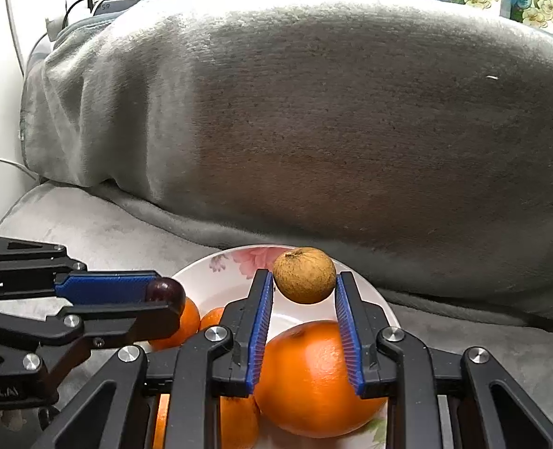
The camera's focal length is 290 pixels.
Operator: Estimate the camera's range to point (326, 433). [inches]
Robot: Depth: 4.2in.
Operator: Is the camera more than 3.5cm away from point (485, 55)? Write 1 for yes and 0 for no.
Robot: 1
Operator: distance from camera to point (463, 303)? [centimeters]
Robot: About 18.1cm from the camera.
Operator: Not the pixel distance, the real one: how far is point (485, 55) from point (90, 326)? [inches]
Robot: 7.6in or so.
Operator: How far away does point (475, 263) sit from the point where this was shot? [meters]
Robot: Somewhere near 0.151m.
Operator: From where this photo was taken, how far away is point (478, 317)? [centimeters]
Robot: The camera is 17.5cm from point (478, 317).
